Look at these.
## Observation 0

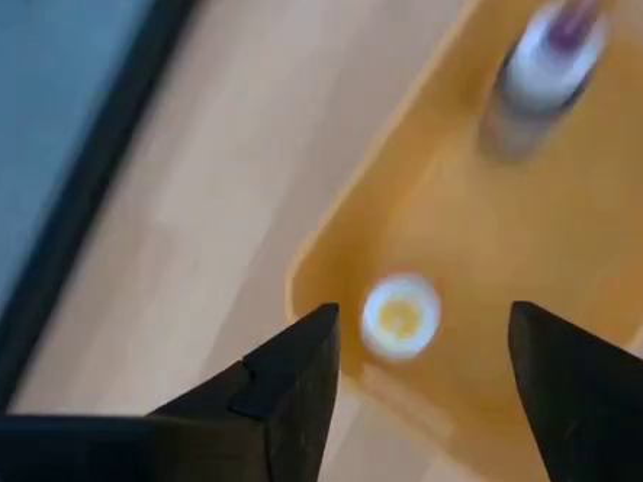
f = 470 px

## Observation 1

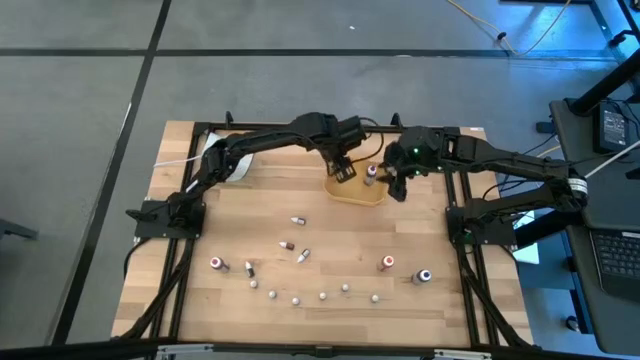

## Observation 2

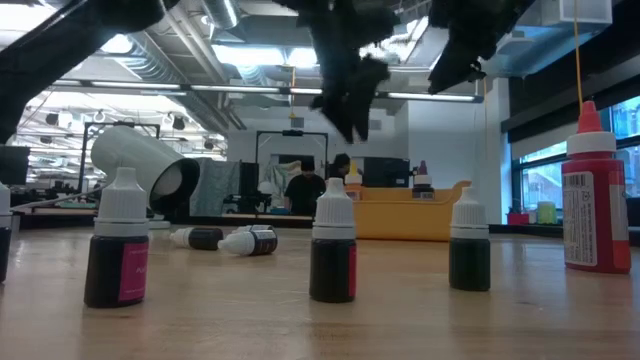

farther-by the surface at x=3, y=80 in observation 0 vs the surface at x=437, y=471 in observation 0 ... 6.1 cm
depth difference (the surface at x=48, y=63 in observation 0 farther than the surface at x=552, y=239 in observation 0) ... 6.0 cm
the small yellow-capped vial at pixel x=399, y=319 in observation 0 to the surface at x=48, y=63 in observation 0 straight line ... 27.5 cm
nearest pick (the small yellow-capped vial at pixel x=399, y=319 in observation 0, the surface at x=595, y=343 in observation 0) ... the surface at x=595, y=343 in observation 0
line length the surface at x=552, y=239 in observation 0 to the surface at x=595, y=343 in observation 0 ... 18.3 cm
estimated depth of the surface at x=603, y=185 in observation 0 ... 23.8 cm
